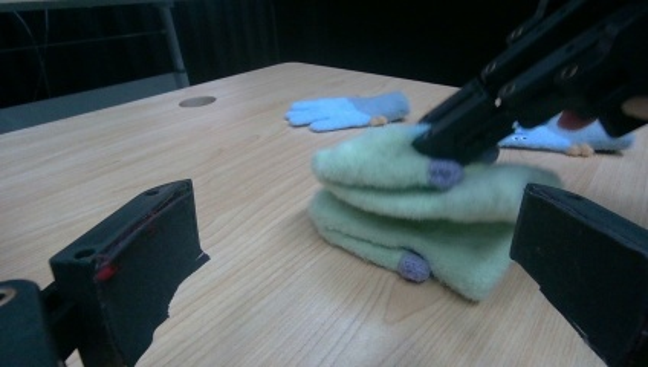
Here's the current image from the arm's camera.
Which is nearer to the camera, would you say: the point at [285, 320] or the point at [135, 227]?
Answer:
The point at [135, 227]
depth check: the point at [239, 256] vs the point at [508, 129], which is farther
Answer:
The point at [239, 256]
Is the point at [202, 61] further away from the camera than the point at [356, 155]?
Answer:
Yes
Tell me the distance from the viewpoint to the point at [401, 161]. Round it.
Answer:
15 cm
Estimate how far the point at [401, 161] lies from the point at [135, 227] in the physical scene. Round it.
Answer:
12 cm
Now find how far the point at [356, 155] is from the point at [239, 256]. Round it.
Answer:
9 cm
